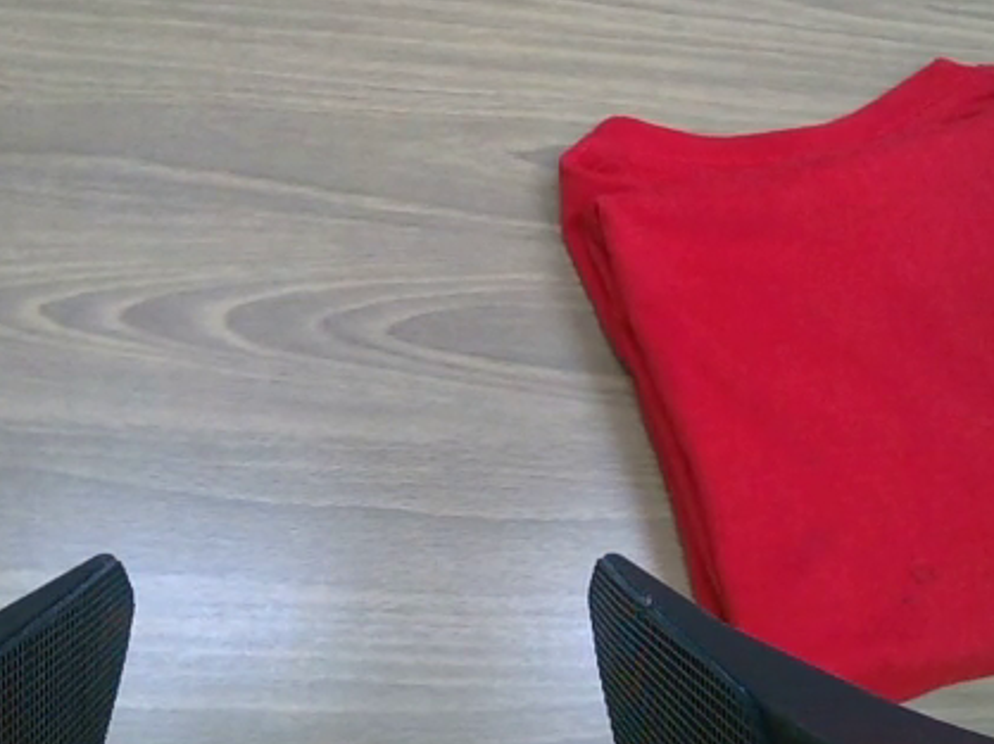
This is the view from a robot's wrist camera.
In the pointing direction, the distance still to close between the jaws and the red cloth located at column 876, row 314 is seventeen centimetres.
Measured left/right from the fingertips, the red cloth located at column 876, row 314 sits eighteen centimetres to the right.
